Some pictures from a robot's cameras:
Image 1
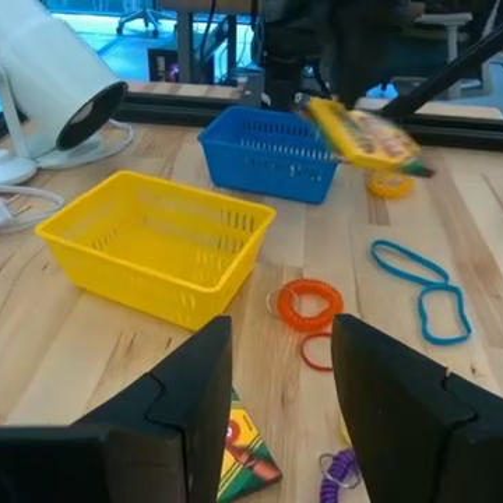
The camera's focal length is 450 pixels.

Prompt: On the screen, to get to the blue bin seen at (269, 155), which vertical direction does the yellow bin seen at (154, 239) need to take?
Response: up

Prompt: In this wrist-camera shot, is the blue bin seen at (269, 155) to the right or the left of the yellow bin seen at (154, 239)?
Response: right

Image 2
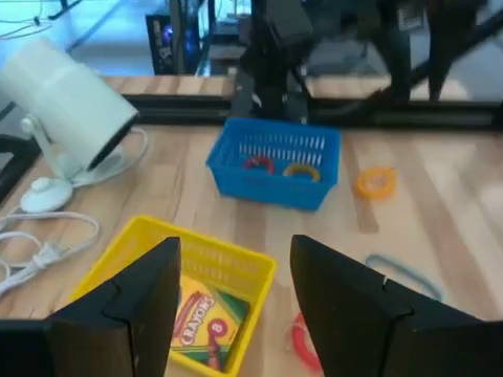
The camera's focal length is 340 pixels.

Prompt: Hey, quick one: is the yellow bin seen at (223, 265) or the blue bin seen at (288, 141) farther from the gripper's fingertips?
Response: blue bin

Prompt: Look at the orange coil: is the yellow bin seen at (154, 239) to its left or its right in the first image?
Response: left

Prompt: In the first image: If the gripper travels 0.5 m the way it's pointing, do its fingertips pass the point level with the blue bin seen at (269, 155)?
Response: yes

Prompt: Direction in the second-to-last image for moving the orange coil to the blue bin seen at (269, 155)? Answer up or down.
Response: up

